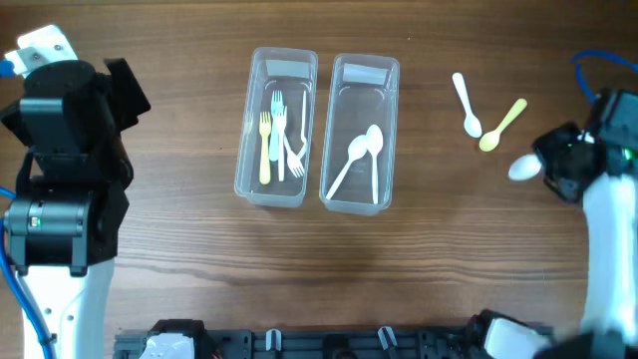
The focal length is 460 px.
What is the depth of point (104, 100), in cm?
40.5
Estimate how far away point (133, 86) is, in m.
0.527
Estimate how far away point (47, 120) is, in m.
0.362
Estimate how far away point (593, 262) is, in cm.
48.4
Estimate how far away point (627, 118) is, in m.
0.554
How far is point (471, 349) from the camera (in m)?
0.741
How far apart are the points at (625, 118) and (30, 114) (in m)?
0.633
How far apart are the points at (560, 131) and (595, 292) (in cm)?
30.5
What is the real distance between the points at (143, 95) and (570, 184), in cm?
62.2
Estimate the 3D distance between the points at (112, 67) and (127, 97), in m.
0.038
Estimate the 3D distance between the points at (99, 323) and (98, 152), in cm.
15.3
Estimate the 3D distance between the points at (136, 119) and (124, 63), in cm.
6.4
